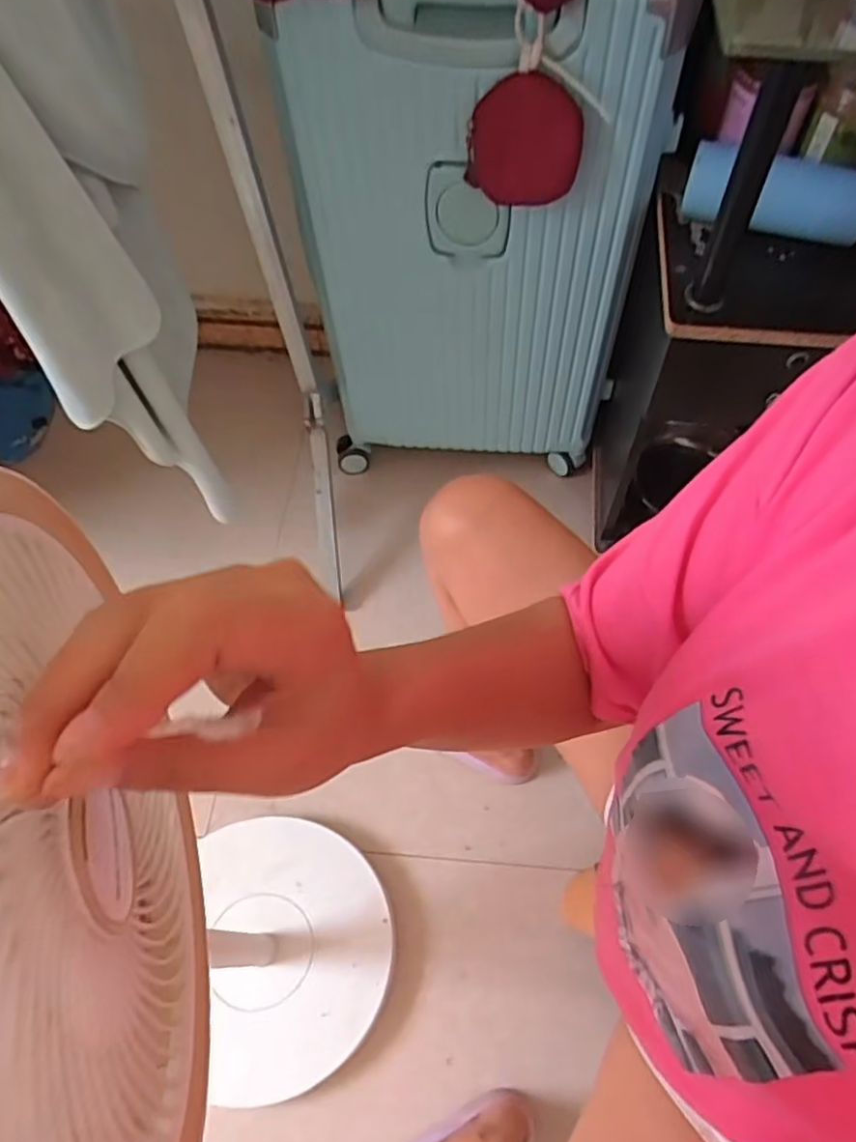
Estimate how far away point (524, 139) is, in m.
0.674
